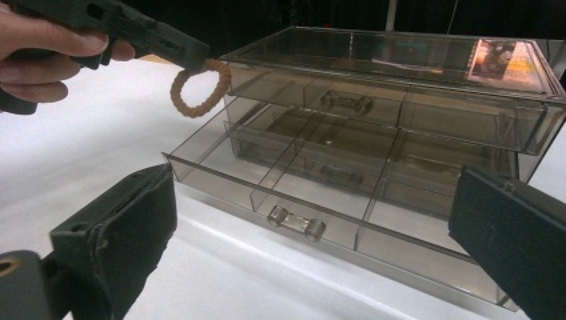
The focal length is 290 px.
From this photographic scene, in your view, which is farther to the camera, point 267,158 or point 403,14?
point 403,14

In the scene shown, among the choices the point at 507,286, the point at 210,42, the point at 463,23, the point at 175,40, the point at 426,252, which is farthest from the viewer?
the point at 463,23

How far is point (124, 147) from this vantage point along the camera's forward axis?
336mm

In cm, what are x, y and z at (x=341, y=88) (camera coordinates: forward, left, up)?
(20.7, -4.2, 5.1)

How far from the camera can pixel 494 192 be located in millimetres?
74

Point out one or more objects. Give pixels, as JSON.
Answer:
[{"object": "ring", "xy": [199, 91]}]

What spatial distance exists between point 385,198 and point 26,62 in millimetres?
279

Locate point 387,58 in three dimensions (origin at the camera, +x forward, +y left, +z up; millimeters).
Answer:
(288, -105, 101)

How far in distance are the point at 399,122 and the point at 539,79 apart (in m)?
0.084

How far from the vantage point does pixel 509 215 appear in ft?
0.228

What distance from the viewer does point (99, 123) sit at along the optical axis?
39.0 cm

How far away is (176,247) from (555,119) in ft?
0.821

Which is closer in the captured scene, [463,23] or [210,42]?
[210,42]

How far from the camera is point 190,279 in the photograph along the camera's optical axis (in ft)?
0.643

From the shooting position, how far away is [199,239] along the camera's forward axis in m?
0.223

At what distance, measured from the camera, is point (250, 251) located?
0.693ft

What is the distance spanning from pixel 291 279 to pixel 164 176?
13.9 cm

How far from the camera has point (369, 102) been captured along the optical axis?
0.201m
